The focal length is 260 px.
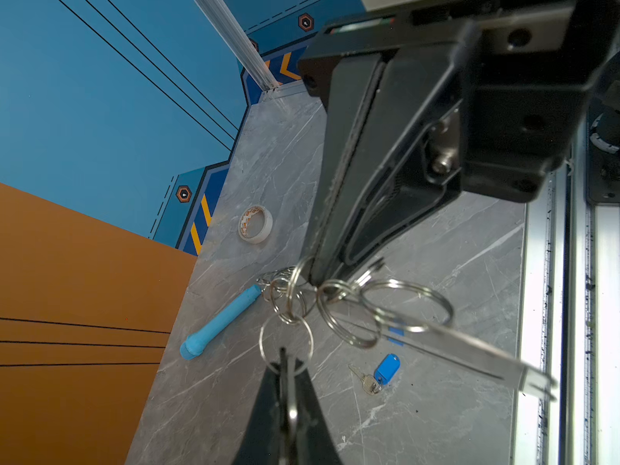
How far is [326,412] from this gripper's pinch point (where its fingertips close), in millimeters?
425

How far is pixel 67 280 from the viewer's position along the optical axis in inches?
18.88

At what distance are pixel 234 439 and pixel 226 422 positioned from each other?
0.033m

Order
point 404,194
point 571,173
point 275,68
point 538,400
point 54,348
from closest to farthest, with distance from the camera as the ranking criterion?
point 404,194, point 538,400, point 571,173, point 54,348, point 275,68

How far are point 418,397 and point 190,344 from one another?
18.23 inches

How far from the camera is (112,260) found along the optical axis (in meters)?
0.545

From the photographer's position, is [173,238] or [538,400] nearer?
[538,400]

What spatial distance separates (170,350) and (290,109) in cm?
70.3

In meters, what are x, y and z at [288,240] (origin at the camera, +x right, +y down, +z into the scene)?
(-0.054, 0.016, 0.604)

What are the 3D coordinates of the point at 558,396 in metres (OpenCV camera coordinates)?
(0.300, 0.186, 0.352)

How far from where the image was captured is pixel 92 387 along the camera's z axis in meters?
0.533

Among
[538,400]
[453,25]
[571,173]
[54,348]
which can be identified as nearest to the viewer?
[453,25]

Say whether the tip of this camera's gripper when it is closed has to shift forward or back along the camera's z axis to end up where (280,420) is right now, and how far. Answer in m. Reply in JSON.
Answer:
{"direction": "back", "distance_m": 0.026}

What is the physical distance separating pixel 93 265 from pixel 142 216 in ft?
0.463

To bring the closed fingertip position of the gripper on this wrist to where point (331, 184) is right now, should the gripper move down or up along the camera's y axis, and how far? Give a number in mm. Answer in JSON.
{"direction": "up", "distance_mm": 66}

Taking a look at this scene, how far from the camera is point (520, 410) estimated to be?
0.360 meters

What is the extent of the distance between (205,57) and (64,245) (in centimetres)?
56.9

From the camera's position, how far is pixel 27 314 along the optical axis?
1.423 ft

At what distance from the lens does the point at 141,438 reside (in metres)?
0.606

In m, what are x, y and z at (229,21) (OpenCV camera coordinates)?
(-0.227, -0.552, 0.704)

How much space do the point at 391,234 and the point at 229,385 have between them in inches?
22.32

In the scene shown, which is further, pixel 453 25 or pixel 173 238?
pixel 173 238

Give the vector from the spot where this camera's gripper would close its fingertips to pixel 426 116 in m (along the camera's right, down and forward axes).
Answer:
(0.045, -0.083, -0.011)

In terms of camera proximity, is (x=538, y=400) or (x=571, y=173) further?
(x=571, y=173)

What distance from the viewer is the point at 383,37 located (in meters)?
0.095

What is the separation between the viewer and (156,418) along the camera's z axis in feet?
1.984

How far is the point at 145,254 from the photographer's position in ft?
1.989
